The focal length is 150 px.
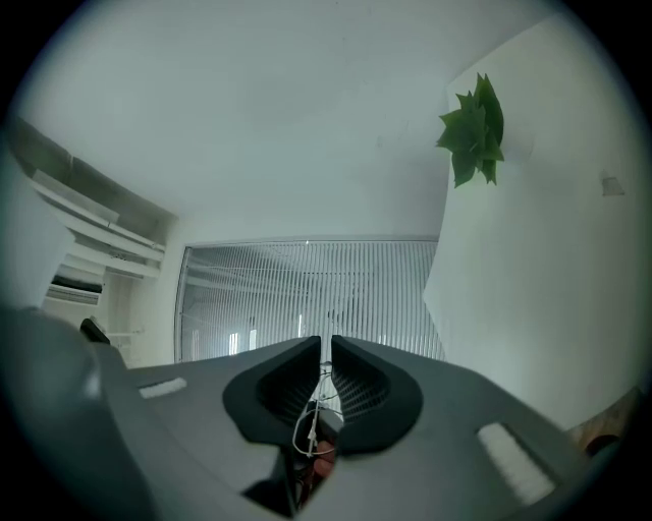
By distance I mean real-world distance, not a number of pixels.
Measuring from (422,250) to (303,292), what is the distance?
0.607m

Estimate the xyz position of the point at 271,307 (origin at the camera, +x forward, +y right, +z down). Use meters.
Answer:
(0.730, -0.273, 0.232)

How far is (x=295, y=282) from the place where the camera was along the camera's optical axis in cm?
74.7

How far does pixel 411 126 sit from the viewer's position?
14.63 inches

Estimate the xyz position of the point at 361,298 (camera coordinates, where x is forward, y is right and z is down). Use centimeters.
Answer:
(66.7, 15.5, 16.6)

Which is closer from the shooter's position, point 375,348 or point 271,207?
point 375,348

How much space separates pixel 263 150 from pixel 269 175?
11.8 cm

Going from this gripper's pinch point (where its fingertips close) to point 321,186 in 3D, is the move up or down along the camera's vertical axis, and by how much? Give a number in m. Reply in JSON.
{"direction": "up", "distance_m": 0.374}

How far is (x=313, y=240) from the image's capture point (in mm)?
808

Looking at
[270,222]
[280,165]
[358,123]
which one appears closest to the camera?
[358,123]

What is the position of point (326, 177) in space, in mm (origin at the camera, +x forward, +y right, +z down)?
(588, 1, -345)

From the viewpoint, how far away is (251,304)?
75.4 cm

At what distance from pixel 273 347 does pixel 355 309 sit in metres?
0.618

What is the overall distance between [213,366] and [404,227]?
31.91 inches

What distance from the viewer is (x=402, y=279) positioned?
652 mm

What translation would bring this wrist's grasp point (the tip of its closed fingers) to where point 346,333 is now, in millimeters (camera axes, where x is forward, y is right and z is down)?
(527, 97, 260)

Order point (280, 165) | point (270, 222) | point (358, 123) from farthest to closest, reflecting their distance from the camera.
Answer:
point (270, 222) > point (280, 165) > point (358, 123)

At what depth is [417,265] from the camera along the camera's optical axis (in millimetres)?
656

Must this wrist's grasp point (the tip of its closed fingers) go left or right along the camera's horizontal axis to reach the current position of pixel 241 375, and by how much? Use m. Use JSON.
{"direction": "left", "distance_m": 0.029}

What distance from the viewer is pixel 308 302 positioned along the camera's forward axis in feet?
2.316

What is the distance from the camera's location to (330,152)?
0.497 m

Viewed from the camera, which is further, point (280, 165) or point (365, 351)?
point (280, 165)

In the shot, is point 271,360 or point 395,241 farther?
point 395,241

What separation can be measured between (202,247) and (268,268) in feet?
2.098

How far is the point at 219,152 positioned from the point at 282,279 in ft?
2.111

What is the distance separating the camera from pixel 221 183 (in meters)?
0.623

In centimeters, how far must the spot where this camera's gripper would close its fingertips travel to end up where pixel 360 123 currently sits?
58.4
